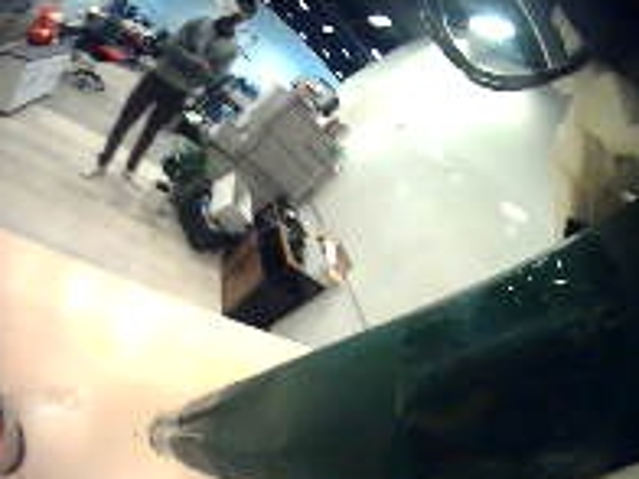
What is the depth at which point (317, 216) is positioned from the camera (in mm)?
2298

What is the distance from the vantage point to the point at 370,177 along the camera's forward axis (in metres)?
2.16

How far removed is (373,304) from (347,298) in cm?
20.0

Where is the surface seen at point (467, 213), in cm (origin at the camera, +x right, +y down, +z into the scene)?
(91.4, -21.1, 145.3)

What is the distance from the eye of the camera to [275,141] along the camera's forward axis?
211.6 cm

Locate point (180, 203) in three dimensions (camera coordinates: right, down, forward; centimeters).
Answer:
(-122.6, -39.0, 207.4)

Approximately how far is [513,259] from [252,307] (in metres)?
1.71

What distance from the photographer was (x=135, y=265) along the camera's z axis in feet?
4.47

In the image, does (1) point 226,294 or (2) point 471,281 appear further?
(1) point 226,294

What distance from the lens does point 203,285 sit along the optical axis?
1793 millimetres

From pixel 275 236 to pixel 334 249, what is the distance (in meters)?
0.51

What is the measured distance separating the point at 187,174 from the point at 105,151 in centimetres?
71.7

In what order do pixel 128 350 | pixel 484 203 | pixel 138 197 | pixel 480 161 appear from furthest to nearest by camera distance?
pixel 138 197 > pixel 480 161 > pixel 484 203 > pixel 128 350

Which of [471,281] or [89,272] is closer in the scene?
[89,272]

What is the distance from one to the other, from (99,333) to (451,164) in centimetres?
209.5

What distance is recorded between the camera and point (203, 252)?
2.05 meters

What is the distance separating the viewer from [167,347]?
0.48 m

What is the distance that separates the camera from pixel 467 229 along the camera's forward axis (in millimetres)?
1398

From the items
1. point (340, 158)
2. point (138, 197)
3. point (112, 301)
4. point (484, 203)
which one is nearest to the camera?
point (112, 301)

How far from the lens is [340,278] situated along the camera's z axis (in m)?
1.67

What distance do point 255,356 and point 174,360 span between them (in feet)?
0.97

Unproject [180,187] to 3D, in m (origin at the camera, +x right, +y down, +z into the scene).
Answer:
(-1.175, -0.521, 2.000)

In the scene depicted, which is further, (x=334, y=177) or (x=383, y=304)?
(x=334, y=177)
